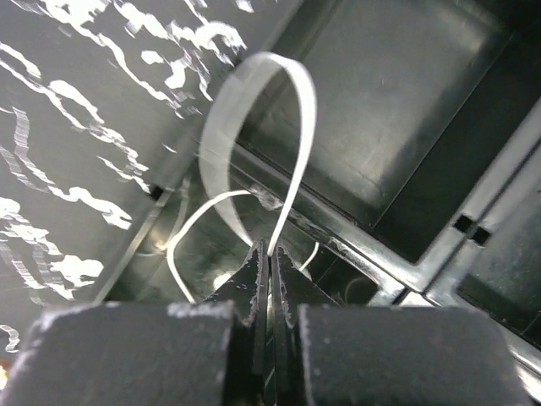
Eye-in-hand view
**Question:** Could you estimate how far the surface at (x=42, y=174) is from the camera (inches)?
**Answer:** 9.4in

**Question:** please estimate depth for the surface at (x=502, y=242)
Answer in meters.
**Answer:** 0.212m

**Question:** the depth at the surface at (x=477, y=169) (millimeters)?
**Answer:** 140mm

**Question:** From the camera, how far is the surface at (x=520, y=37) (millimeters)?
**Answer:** 190mm

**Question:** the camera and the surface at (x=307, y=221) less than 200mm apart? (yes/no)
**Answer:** yes

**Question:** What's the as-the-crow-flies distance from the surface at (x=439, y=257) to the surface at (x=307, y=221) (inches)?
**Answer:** 2.2in

